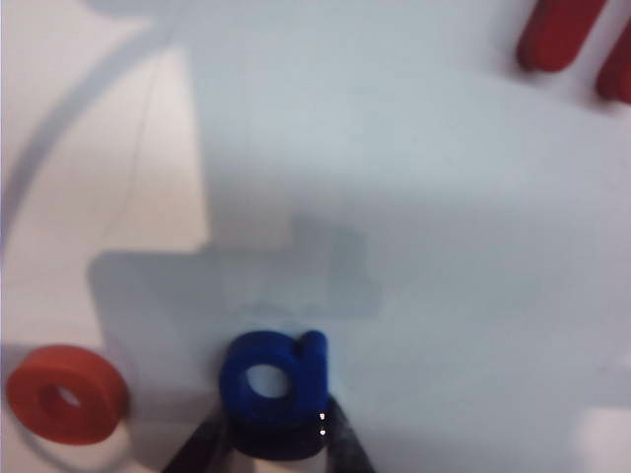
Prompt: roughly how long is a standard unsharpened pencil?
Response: a standard new pencil is about 19 cm long.

Prompt: Identify the one closer to the camera: the dark blue letter at (274, 385) or the dark red magnet at (558, 34).
Response: The dark red magnet.

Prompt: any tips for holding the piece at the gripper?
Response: grip it gently by its sides

Prompt: Can you measure the dark red magnet at (558, 34) to the dark blue letter at (274, 385)?
Response: 7.6 centimeters.

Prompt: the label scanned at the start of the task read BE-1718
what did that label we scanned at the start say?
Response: it said BE-1718

Prompt: is the spot at (516, 415) closer than 6 centimeters to the camera
(yes/no)
Response: No.

Prompt: So how far away from us is the spot at (309, 168) in this picture?
Response: 7.1 centimeters.

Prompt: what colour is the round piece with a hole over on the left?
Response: it's an orange-red colour.

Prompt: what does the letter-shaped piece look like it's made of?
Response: it looks like it's made of plastic, maybe foam.

